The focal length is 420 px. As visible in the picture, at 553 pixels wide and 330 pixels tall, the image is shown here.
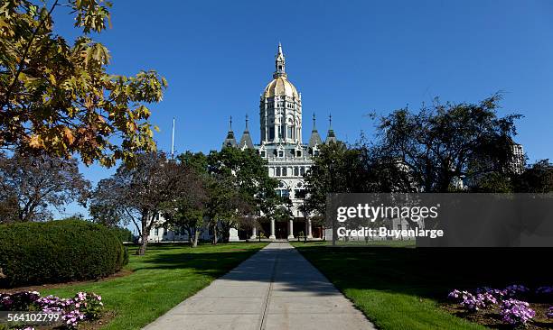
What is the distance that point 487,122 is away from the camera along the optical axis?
24.0 m

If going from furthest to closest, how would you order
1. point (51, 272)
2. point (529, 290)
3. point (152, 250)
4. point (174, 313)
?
point (152, 250), point (51, 272), point (529, 290), point (174, 313)

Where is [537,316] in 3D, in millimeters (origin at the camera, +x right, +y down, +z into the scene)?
(5236, 3040, 8523)

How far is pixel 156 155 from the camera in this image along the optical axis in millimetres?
33281

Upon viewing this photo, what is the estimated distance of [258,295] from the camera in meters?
11.2

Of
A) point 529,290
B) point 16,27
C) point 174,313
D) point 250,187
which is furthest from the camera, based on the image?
point 250,187

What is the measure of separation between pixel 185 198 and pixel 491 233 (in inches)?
1037

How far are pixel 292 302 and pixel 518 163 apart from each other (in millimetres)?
20717

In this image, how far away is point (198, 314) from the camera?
8922 mm

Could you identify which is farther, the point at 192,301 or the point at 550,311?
the point at 192,301

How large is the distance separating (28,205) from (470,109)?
1382 inches

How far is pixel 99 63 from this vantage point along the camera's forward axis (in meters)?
5.66

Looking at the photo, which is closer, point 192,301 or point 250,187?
point 192,301

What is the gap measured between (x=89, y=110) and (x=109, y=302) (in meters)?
6.03

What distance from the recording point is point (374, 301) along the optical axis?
32.4 feet

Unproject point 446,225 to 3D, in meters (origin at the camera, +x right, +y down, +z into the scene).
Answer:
(7.85, 2.81, 19.56)

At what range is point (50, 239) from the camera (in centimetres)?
1420

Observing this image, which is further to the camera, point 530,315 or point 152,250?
point 152,250

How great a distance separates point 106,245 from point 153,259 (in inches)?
484

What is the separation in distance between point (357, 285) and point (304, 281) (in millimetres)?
1944

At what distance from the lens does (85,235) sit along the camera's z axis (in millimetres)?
14883

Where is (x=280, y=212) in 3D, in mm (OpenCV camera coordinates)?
(744, 8678, 77625)

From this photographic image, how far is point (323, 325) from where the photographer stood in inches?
304
